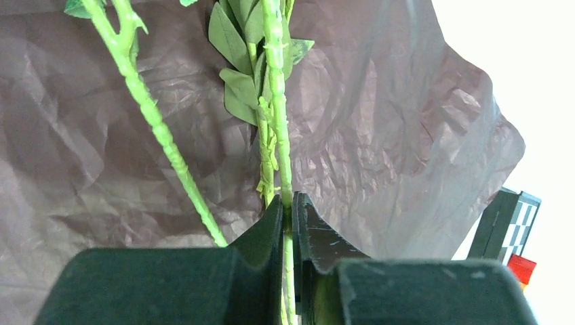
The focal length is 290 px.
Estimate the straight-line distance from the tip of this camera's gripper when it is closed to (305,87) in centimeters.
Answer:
6.5

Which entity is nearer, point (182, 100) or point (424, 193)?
point (182, 100)

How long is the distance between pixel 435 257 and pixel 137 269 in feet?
0.112

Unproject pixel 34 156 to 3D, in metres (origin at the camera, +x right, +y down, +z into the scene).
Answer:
(-0.088, -0.002, 0.099)

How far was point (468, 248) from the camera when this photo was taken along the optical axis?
44.2cm

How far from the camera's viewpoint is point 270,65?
10.8cm

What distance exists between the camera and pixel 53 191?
10.5cm

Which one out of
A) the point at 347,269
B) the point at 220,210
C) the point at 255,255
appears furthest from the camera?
the point at 220,210

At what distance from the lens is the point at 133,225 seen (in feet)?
0.412

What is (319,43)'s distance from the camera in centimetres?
16.4

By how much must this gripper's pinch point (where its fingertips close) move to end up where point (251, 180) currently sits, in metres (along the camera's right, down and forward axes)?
(-0.022, -0.010, 0.010)

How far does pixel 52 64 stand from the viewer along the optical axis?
0.317 feet

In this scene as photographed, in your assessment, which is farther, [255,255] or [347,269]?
[255,255]

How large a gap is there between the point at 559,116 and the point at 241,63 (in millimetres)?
680

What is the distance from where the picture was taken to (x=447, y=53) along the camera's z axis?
259mm

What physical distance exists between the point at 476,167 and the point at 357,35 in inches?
8.95

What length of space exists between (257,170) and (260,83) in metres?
0.050

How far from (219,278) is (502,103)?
45.2 cm

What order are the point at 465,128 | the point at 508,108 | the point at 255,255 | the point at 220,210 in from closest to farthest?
the point at 255,255
the point at 220,210
the point at 465,128
the point at 508,108

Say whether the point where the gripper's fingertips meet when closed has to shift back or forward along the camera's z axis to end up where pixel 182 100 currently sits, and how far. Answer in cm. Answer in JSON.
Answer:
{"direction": "back", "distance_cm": 2.3}

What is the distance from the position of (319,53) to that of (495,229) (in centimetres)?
42.6

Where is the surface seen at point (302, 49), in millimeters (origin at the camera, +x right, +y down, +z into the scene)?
(6, -60, 153)

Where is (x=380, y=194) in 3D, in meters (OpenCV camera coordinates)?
(0.072, 0.026, 0.239)

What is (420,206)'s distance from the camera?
28.1 centimetres

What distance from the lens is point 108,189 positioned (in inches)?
4.56

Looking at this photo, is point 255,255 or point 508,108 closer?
point 255,255

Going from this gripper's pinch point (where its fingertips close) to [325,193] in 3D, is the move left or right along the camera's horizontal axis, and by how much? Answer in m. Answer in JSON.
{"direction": "right", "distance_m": 0.022}
